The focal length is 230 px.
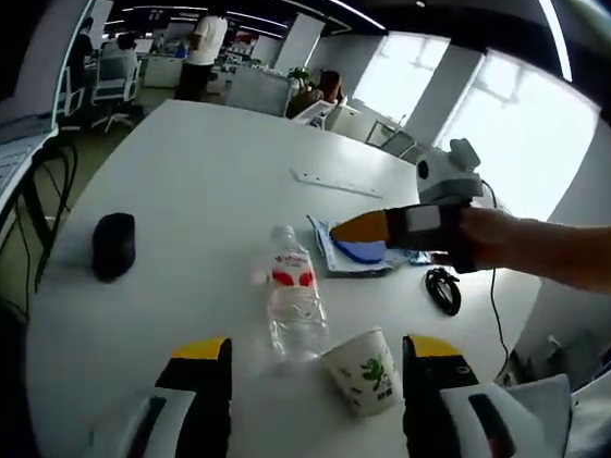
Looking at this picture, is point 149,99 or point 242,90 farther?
point 149,99

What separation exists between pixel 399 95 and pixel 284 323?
3951mm

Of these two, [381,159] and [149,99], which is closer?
[381,159]

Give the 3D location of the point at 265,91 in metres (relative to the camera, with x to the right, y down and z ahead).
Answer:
(-0.304, -0.999, 1.444)

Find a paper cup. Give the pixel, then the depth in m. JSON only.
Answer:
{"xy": [364, 370], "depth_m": 0.176}

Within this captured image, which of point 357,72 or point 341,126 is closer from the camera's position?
point 341,126

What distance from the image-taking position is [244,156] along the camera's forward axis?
1.752 feet

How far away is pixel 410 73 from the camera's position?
2.813 m

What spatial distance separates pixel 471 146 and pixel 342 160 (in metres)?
0.616

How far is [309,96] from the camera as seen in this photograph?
185.1 cm

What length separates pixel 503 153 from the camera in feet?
5.650

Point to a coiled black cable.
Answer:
(440, 288)

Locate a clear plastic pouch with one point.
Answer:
(339, 257)

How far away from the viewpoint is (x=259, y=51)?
435.7 cm

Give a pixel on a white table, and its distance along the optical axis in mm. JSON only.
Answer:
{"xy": [181, 186], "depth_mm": 360}

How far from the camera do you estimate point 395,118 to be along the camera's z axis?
3151mm

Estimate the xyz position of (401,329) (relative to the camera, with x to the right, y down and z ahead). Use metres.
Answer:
(0.141, 0.148, 0.296)

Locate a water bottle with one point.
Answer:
(293, 302)

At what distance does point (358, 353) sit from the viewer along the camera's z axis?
18.5cm

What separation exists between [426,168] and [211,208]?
0.315 metres

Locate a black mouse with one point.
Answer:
[113, 244]

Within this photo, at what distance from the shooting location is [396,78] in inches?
120.30

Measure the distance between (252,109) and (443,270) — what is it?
5.162ft
